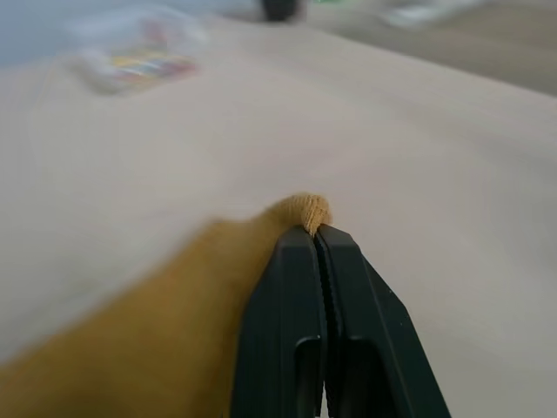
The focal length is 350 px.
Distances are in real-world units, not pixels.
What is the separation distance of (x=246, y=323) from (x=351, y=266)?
0.025 meters

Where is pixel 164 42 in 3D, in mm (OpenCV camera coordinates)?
(-131, -195, 384)

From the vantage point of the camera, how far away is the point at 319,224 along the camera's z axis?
0.091m

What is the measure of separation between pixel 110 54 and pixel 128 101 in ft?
0.326

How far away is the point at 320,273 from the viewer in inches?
2.92

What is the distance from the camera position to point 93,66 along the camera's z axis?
36.1cm

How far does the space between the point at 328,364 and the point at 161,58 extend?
38.9 cm

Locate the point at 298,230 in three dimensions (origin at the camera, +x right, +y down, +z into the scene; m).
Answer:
(0.005, 0.005, 0.090)

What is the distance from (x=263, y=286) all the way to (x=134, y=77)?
0.344m

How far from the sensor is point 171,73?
358 mm

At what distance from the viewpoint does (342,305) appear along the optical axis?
0.063 metres

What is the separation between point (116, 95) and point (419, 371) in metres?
0.371

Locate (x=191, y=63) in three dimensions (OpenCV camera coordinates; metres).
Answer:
(-0.098, -0.168, 0.380)

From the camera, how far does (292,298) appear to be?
64 mm

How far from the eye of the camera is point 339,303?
0.064m

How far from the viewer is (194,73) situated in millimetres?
363

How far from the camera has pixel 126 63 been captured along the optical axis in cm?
36.3
